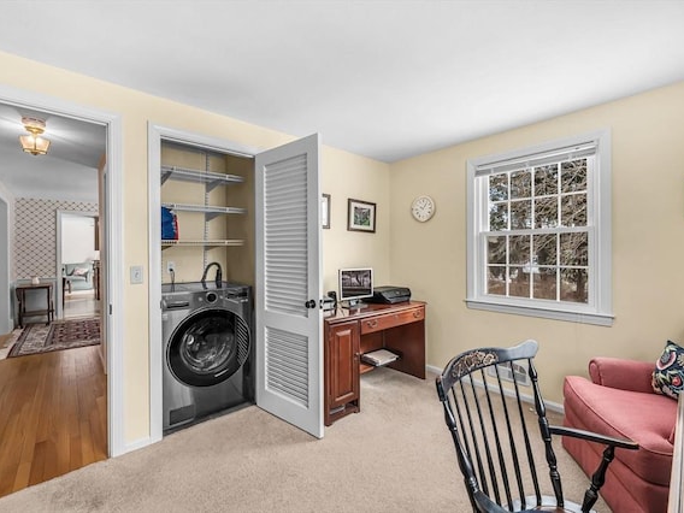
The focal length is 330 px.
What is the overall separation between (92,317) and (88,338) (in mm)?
1858

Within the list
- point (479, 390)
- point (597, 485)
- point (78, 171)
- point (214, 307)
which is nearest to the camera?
point (597, 485)

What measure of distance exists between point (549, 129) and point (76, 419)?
4.44m

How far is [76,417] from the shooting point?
2.68 m

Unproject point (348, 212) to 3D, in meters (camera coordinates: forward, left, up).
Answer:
(3.59, -0.07, 0.47)

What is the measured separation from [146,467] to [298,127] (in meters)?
2.69

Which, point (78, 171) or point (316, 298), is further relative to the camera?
point (78, 171)

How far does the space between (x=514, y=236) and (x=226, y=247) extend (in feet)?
8.85

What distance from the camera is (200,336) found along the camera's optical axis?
2607 millimetres

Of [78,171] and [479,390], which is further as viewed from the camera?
[78,171]

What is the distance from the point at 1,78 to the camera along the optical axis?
5.96 ft

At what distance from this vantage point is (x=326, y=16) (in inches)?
61.0

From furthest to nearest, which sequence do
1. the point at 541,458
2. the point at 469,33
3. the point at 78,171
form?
1. the point at 78,171
2. the point at 541,458
3. the point at 469,33

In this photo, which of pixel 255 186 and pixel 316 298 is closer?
pixel 316 298

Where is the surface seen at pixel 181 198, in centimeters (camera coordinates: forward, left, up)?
(293, 140, 51)

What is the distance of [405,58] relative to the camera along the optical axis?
1891mm

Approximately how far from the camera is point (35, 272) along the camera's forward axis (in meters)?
6.37

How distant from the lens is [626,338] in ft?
7.76

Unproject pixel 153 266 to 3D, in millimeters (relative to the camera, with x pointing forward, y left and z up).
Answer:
(2302, 1293, -70)

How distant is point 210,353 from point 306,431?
3.20 feet

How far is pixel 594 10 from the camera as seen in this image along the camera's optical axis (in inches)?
59.7

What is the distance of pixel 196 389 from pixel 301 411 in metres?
0.83

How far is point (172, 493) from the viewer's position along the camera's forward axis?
5.95 ft
